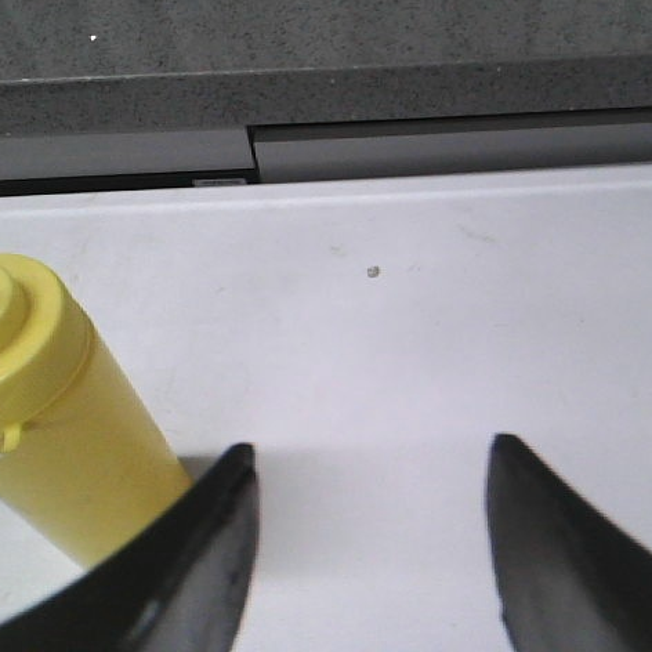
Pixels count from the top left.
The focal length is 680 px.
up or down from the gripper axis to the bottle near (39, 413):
down
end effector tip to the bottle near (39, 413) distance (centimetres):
14.2
